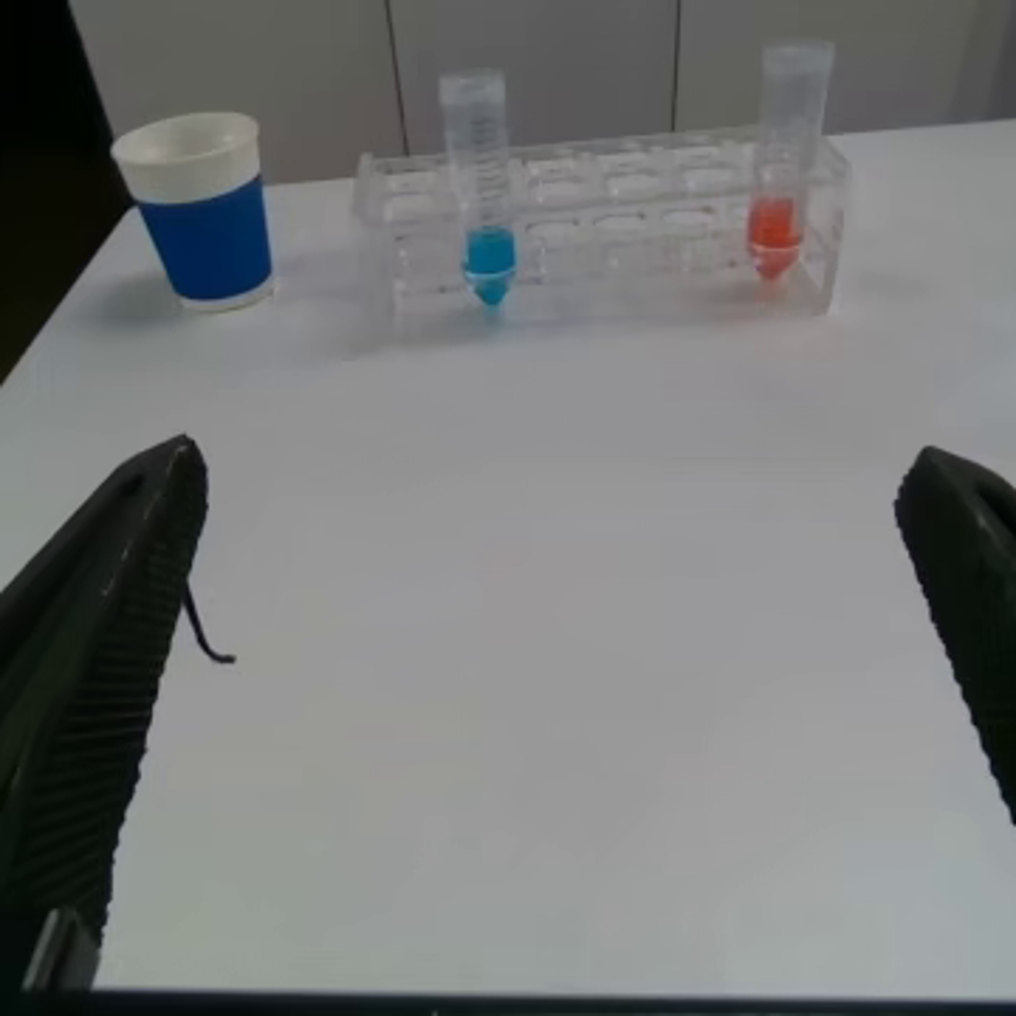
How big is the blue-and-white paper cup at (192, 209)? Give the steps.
Actual span ≈ 10.6 cm
Opposite edges: (183, 117), (202, 308)
Apparent span = √((202 - 183)² + (308 - 117)²) = 192 px
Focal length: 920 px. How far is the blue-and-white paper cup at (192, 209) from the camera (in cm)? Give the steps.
Depth = focal length · actual span / apparent span = 920 · 10.6 / 192 = 50.8 cm
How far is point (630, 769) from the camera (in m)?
0.278
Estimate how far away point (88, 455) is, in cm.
42.6
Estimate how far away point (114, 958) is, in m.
0.248
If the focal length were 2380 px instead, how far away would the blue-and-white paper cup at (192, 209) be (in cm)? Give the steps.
Depth = focal length · actual span / apparent span = 2380 · 10.6 / 192 = 131.4 cm
